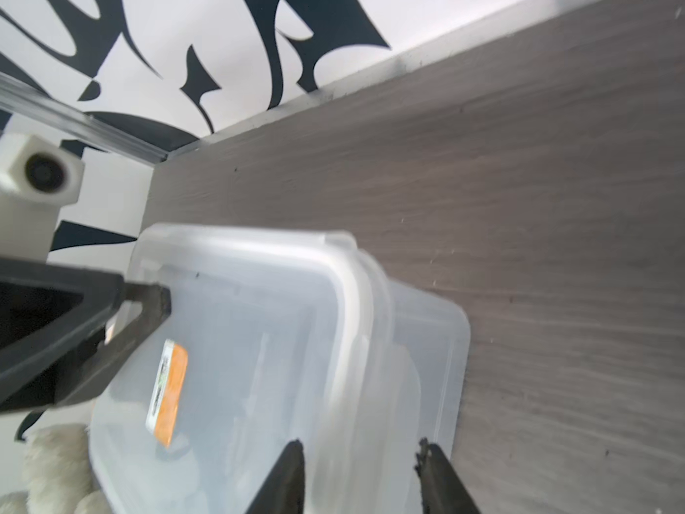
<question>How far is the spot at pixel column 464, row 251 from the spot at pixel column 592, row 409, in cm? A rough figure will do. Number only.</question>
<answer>10</answer>
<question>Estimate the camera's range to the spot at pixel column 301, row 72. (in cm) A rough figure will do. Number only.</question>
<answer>36</answer>
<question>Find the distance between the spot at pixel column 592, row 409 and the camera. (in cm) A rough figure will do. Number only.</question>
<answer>13</answer>
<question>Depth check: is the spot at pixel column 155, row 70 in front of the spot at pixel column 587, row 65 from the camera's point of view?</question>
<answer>no</answer>
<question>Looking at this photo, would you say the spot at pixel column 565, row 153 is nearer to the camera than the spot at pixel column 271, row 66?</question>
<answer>yes</answer>
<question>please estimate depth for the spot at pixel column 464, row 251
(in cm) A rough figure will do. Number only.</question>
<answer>19</answer>
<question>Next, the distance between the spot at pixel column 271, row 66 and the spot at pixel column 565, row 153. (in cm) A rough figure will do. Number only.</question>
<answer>30</answer>
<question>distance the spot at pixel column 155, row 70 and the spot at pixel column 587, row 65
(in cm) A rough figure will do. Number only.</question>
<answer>45</answer>
